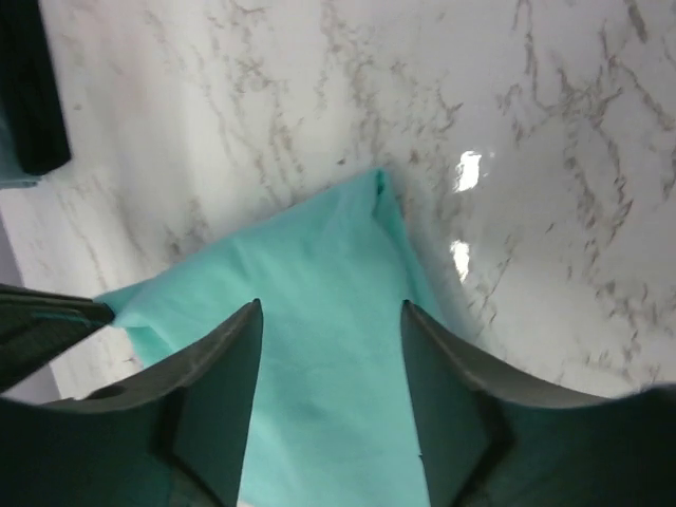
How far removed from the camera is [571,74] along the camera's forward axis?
130 mm

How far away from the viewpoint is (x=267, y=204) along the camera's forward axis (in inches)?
9.13

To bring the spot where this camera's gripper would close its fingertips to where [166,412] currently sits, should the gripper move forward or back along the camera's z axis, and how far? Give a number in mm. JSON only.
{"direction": "back", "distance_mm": 83}

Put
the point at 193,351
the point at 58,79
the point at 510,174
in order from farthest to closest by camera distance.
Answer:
1. the point at 58,79
2. the point at 510,174
3. the point at 193,351

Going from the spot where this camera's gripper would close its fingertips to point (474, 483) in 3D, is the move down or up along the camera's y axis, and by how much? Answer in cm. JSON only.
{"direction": "down", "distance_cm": 2.0}

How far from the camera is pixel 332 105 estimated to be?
186 millimetres

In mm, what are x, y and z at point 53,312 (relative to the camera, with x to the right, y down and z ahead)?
(-168, 34, 242)

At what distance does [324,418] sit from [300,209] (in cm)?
10.6

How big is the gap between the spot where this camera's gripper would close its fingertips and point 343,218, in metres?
0.045

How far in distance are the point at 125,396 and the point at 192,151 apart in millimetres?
214

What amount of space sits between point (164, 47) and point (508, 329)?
242mm

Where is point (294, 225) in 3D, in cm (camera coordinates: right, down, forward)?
(-1.9, -1.3, 19.1)

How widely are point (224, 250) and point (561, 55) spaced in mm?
168

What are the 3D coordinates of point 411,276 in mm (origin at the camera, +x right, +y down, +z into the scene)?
(32, 9, 177)

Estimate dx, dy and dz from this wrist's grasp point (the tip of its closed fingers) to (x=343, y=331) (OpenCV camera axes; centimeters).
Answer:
(0.6, 1.5, 4.3)

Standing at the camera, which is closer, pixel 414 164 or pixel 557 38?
pixel 557 38

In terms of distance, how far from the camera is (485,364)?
0.088 m

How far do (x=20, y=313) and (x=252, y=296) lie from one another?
14.0 cm

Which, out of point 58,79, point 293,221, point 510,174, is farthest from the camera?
point 58,79

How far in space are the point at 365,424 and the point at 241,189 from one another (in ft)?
0.475

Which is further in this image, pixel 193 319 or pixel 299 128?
pixel 193 319

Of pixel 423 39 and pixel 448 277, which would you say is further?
pixel 448 277

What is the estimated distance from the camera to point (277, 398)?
0.719ft

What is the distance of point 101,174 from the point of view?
13.28 inches

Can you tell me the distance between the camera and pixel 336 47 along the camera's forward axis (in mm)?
175

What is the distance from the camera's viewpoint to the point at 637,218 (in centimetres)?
13.2

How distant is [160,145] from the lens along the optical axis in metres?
0.275
